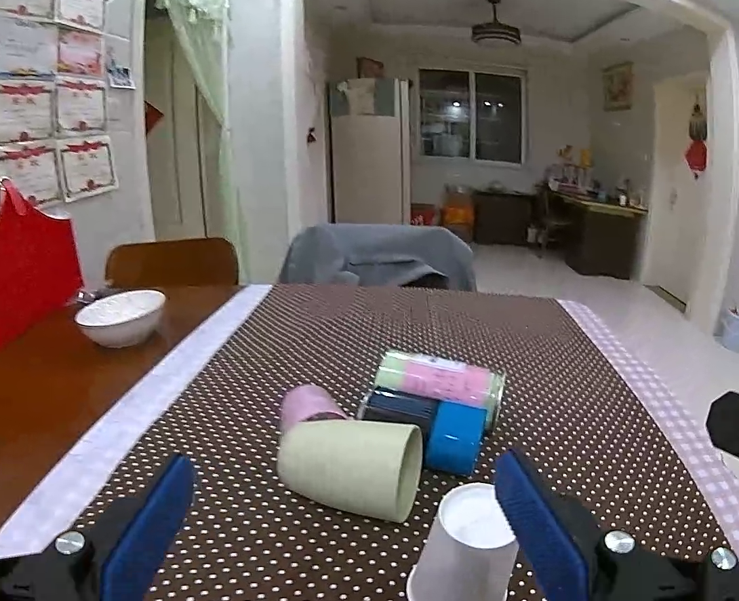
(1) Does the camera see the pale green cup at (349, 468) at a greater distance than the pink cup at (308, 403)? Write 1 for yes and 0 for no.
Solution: 0
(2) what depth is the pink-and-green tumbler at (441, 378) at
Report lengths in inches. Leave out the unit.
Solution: 16.2
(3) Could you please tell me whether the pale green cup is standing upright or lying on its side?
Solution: Lying on its side
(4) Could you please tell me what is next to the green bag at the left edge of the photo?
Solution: The bag is red, not green; a white bowl is near it
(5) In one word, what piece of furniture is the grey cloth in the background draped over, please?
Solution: Chair
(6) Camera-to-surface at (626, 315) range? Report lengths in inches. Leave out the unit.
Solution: 109.0
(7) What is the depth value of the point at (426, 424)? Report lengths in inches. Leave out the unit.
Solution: 13.5
